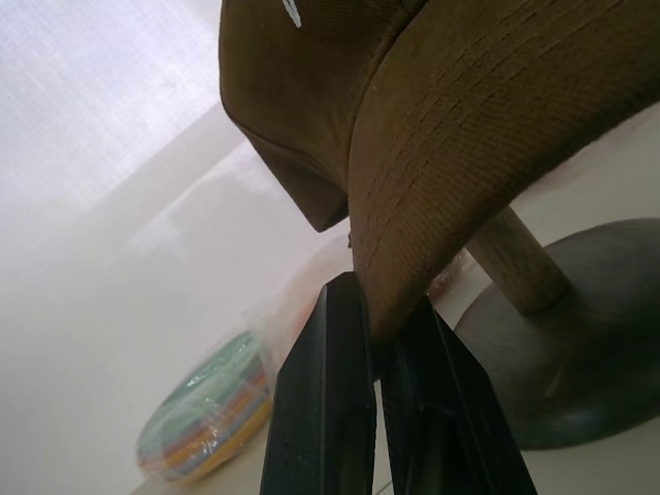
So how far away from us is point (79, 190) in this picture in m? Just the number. 0.576
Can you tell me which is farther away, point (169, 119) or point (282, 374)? point (169, 119)
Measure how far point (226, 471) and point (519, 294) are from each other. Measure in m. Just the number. 0.336
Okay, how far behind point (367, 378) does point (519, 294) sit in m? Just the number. 0.175
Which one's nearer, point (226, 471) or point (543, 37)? point (543, 37)
